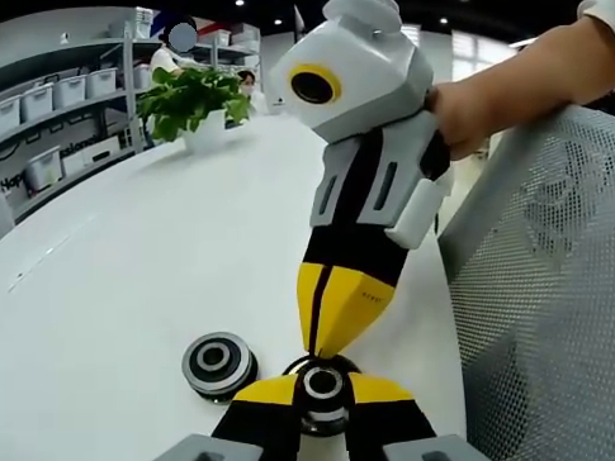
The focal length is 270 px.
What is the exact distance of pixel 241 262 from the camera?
244 millimetres

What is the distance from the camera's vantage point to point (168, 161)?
750 millimetres

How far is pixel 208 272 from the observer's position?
0.233 metres

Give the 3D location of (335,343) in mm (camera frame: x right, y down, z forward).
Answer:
(13, 55, 121)

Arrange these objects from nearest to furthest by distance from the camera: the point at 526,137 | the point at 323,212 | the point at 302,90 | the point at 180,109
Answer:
the point at 302,90
the point at 323,212
the point at 526,137
the point at 180,109

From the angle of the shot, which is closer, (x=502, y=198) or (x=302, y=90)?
(x=302, y=90)

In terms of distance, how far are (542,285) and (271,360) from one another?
0.187 m

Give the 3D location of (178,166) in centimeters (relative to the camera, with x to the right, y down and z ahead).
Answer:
(-35.0, -17.6, 65.1)

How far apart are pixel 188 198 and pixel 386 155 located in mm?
376

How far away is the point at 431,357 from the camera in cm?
14.0

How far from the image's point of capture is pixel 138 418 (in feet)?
0.350

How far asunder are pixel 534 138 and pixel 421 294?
180 millimetres

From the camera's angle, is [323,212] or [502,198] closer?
[323,212]

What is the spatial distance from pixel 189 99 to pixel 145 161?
0.355 metres

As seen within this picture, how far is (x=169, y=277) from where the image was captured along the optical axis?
22.9cm

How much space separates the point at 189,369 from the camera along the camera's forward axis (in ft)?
0.406

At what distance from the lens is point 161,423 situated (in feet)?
0.349

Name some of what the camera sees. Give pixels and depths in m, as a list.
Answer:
- black hub (322, 388): 0.118 m
